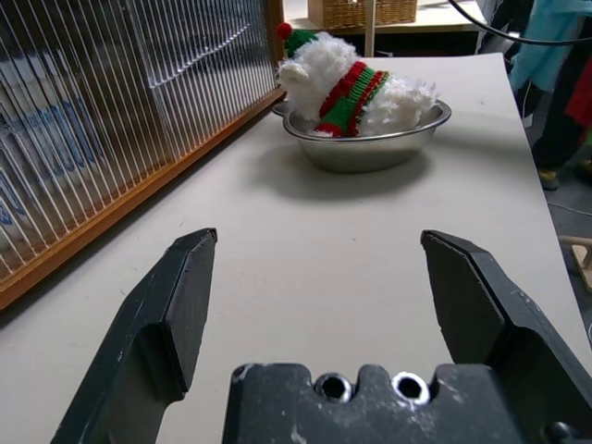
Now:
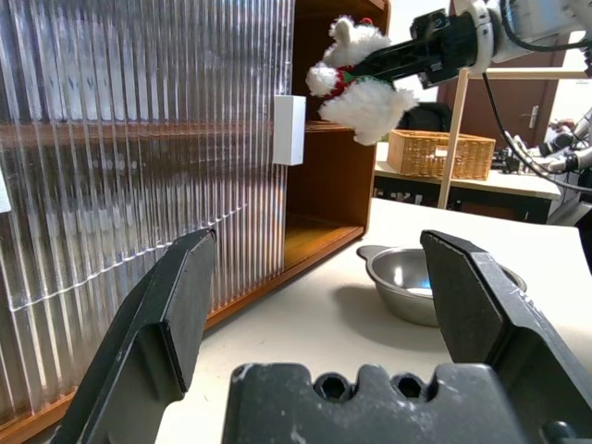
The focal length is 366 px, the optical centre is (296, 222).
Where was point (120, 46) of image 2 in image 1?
out of view
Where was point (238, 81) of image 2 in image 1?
out of view
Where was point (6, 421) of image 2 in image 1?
out of view
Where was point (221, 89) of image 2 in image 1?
out of view
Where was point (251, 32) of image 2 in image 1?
out of view
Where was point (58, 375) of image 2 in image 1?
out of view
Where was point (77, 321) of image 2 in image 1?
out of view
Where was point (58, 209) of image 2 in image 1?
out of view
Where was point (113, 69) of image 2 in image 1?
out of view
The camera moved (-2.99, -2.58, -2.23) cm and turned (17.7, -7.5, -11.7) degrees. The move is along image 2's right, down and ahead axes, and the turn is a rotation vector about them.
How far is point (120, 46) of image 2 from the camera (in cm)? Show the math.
Same point in image 1: out of view, so can't triangulate
Estimated depth ≈ 20.4 cm
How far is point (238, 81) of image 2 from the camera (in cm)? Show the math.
Same point in image 1: out of view, so can't triangulate
Estimated depth ≈ 28.2 cm
